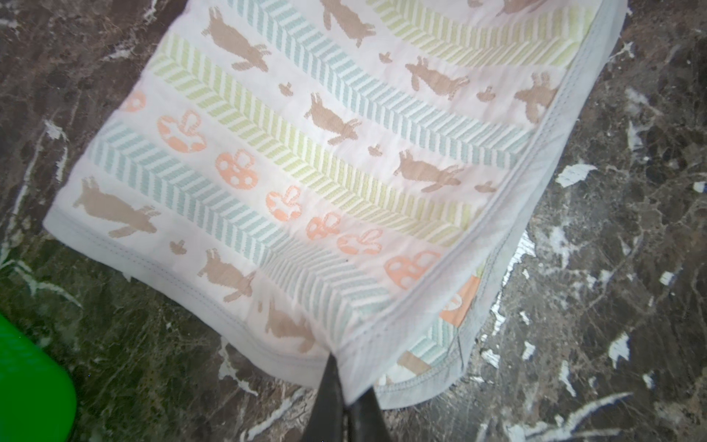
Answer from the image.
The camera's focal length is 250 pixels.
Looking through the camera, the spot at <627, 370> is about 16 cm away.
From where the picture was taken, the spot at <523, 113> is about 14 cm away.
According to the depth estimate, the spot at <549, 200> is 17 cm from the camera.
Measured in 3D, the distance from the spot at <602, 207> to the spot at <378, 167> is 16 cm.
